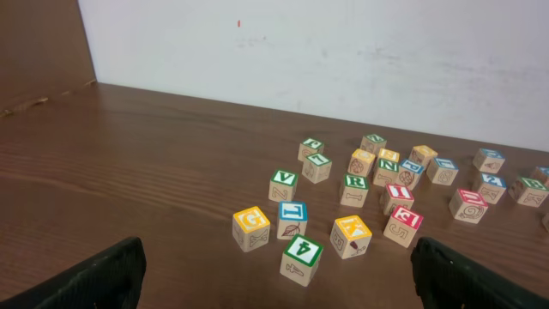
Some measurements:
Of the pair the spot at 226,28 and the spot at 383,203, the one farther out is the spot at 226,28.
Between the spot at 9,217 and the spot at 235,145, the greater distance from the camera belongs to the spot at 235,145.
The camera sees the spot at 285,123 at a depth of 0.568 metres.
Of the spot at 519,63 and the spot at 249,252, the one nearer the lens is the spot at 249,252.
The estimated distance from the spot at 249,252 to the spot at 226,28 is 0.455 metres.
As the crow flies, the spot at 285,123 to the spot at 235,145 is 0.137 metres.
